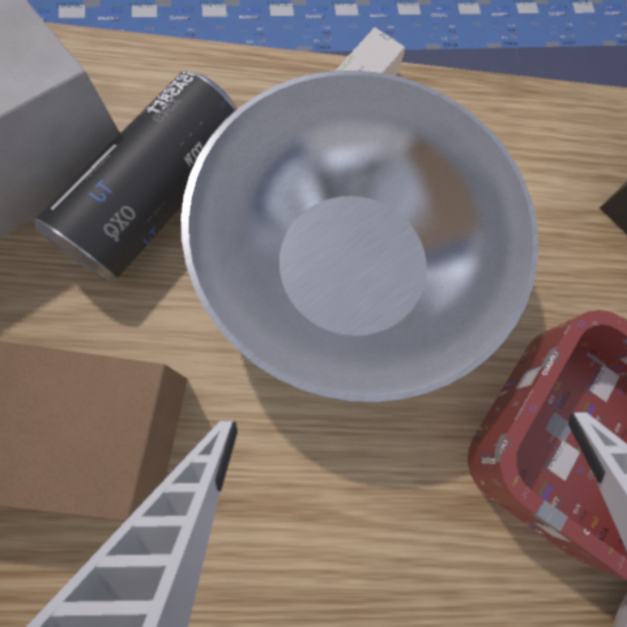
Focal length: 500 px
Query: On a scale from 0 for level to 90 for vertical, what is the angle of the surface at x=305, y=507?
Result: ~0°
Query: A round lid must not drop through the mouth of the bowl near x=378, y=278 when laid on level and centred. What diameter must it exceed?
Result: ~19.0 centimetres
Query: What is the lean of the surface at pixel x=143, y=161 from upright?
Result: ~74°
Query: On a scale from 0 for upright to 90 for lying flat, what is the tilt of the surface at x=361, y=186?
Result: ~55°
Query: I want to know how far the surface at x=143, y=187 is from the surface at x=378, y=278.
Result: ~15.4 centimetres
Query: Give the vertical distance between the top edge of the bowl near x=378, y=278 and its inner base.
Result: ~6.5 centimetres
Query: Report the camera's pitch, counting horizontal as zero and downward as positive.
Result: ~75°
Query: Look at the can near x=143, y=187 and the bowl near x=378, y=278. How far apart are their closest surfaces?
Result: ~1.8 centimetres
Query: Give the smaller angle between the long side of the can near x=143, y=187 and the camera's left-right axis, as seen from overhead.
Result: ~55°
